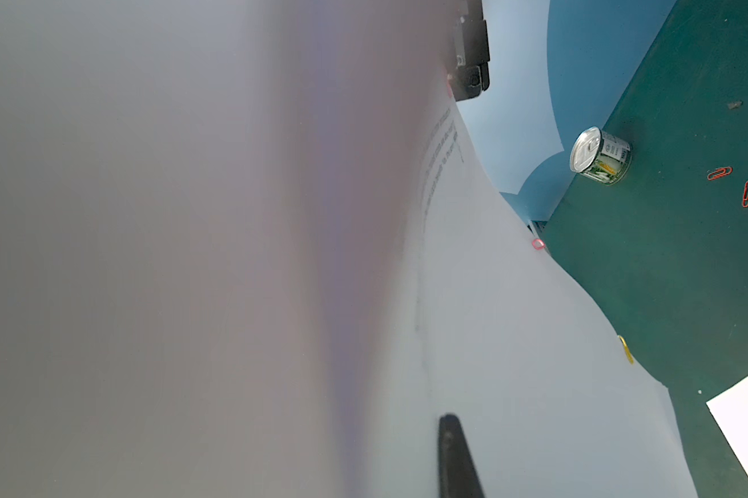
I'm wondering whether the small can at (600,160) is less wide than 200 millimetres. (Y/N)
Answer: Y
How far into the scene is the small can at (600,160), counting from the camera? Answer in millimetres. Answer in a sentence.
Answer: Seen from the camera, the small can at (600,160) lies at a depth of 612 millimetres.
